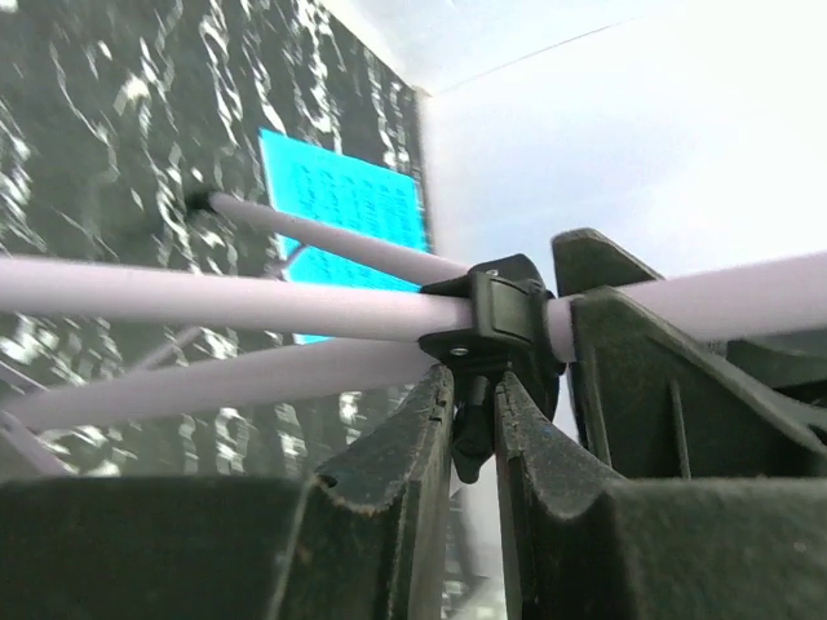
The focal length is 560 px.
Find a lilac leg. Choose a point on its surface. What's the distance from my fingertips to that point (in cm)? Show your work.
Where the fingertips would meet: at (471, 382), depth ≈ 14.9 cm
Lilac leg: at (29, 284), depth ≈ 11.6 cm
Ahead = object depth - fingertip depth = 11.6 - 14.9 = -3.3 cm
Right of the fingertips ≈ -9.3 cm
Down from the fingertips ≈ -2.4 cm
Straight-line distance = √(ahead² + right² + down²) = √((-3.3)² + (-9.3)² + (-2.4)²) = 10.2 cm
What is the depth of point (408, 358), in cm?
15.3
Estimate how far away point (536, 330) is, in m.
0.15
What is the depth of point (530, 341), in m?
0.14
